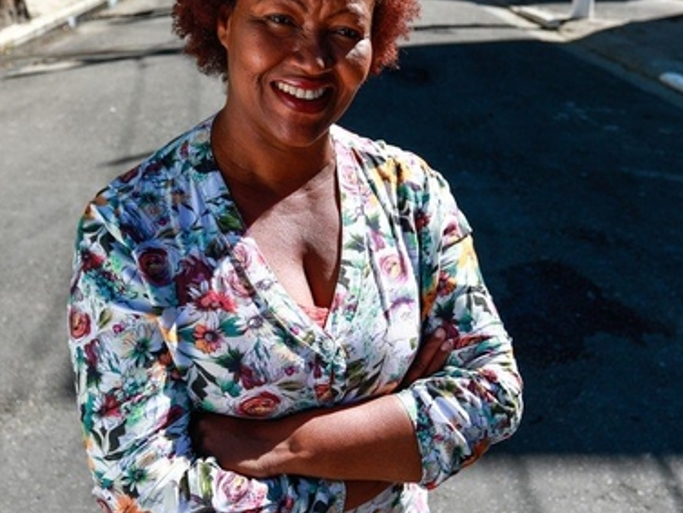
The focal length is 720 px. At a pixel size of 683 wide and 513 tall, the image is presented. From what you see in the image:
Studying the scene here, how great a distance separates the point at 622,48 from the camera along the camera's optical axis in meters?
11.0

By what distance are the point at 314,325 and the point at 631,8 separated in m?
16.3

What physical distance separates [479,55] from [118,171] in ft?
20.6

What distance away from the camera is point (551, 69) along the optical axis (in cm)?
964

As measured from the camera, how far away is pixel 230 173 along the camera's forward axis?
1.40 metres

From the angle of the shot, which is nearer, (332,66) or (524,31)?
(332,66)

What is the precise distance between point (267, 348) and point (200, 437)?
19 cm

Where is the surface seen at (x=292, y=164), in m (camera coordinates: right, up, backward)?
(-0.10, 0.19, -1.44)

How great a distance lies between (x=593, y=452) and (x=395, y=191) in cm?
205

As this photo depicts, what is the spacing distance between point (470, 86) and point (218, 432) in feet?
25.8

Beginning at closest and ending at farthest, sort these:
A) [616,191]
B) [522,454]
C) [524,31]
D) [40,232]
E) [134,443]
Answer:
1. [134,443]
2. [522,454]
3. [40,232]
4. [616,191]
5. [524,31]

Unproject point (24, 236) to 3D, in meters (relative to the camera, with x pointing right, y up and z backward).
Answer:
(-2.12, 0.14, -4.73)

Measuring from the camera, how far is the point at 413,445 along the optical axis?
4.43 feet

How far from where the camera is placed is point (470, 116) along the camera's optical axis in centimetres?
733

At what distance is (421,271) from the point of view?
1.52 metres

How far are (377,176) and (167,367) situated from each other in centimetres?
59

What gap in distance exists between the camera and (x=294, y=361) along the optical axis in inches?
50.3

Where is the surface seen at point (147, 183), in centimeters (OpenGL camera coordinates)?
(-36, 14, -131)

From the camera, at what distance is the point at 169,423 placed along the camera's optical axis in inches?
47.6

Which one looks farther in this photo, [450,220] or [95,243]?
[450,220]

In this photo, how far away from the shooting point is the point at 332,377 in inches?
51.8

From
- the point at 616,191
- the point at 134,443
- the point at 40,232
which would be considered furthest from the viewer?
the point at 616,191

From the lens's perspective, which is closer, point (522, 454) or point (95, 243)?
point (95, 243)
